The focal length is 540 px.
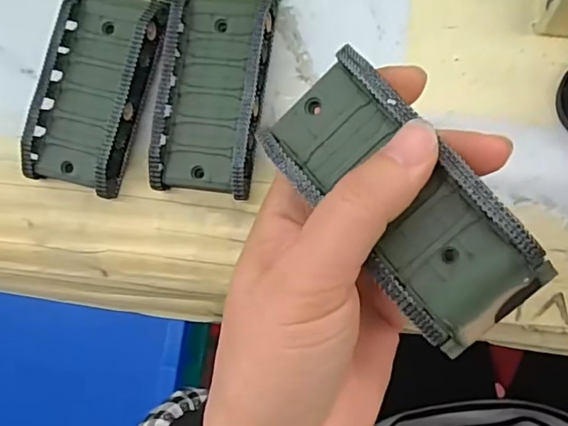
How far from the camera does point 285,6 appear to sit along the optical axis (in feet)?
0.843

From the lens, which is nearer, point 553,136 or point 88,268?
point 553,136

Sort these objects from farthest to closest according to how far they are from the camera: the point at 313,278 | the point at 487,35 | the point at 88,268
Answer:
the point at 88,268 > the point at 487,35 > the point at 313,278

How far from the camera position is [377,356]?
0.191 m

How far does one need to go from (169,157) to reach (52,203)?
64 mm

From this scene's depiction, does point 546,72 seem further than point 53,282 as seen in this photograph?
No

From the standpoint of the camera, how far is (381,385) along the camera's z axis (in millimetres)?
190

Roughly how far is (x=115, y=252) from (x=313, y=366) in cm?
13.8

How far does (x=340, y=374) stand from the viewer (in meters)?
0.160

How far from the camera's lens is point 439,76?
0.237m

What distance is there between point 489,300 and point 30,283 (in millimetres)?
221

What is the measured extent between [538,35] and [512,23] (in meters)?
0.012

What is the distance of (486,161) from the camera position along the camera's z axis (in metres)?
0.163

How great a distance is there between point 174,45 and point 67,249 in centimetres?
10.7

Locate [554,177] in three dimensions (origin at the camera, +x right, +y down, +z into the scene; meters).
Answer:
(0.115, -0.015, 0.223)

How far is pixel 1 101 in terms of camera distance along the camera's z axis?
0.281m

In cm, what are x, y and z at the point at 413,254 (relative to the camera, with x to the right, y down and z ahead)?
(4.1, 1.3, 16.4)

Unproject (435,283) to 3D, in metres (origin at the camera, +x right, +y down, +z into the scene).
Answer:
(0.046, 0.022, 0.160)

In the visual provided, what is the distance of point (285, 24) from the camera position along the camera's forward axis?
0.840 ft

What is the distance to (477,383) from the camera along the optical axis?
0.486 meters

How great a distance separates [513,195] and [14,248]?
0.233m

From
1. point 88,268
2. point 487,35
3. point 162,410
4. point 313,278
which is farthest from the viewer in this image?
point 88,268

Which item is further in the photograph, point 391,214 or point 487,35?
point 487,35
